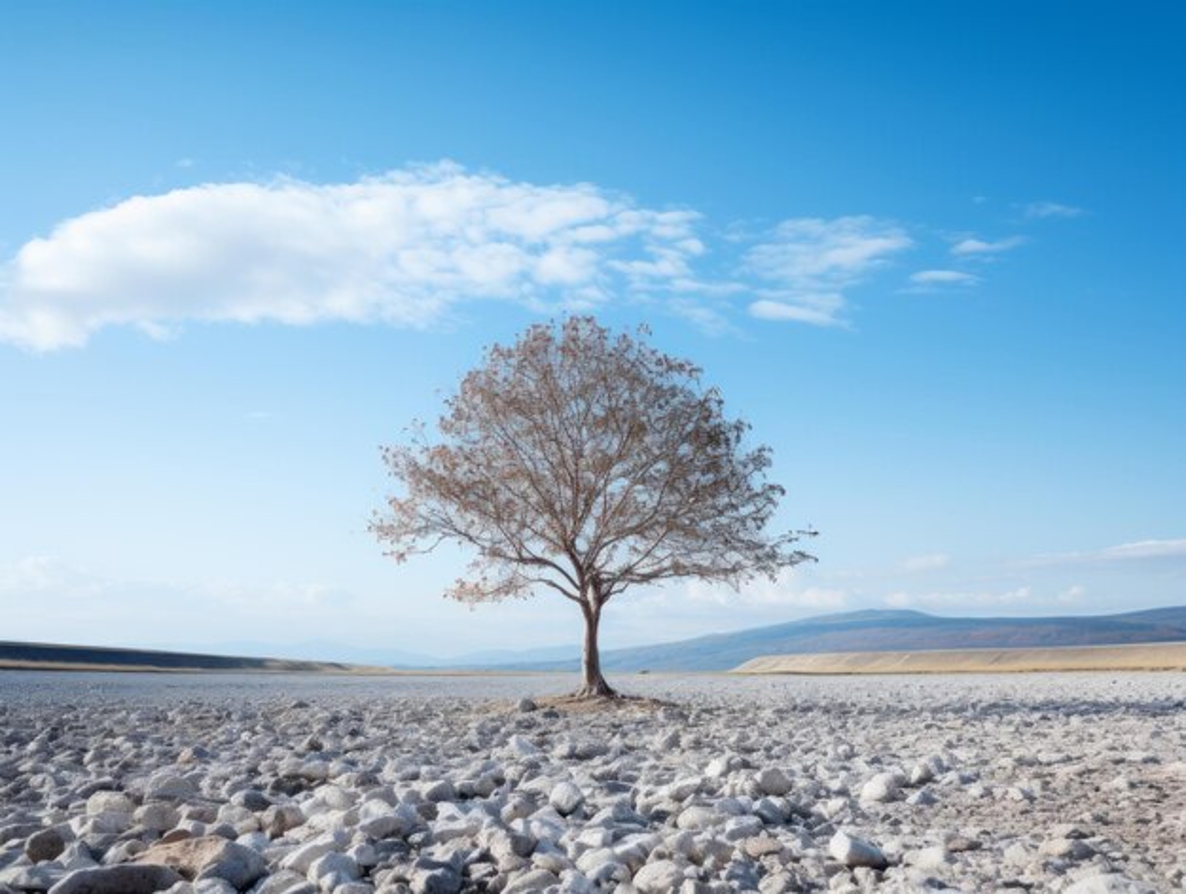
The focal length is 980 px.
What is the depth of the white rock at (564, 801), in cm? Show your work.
Edge pixels: (548, 798), (584, 798)
True size ≈ 27.9 cm
Size in pixels = 584 − 548 = 36 px
Distance from the camera = focal length × true size ÷ size in pixels = 980 × 27.9 ÷ 36 = 759.5 cm
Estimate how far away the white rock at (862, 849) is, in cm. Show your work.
Edge pixels: (829, 839), (888, 865)
True size ≈ 38.6 cm
Size in pixels = √((888 − 829)² + (865 − 839)²) = 64 px
Distance from the camera = focal length × true size ÷ size in pixels = 980 × 38.6 ÷ 64 = 591.1 cm
